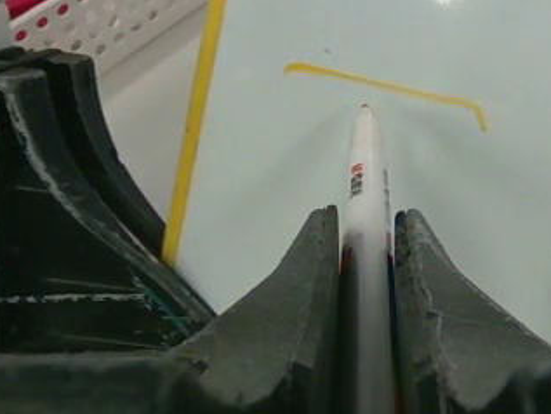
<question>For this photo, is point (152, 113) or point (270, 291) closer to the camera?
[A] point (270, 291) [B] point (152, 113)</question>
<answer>A</answer>
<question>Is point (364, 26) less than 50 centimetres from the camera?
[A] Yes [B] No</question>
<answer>A</answer>
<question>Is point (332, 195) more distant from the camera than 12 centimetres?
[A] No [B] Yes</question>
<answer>B</answer>
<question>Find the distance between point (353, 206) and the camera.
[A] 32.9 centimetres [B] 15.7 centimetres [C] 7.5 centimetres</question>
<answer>B</answer>
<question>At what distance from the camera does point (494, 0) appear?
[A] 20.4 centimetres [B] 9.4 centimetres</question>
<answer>A</answer>
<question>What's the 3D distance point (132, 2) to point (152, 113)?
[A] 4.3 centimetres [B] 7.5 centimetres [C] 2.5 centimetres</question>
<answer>B</answer>
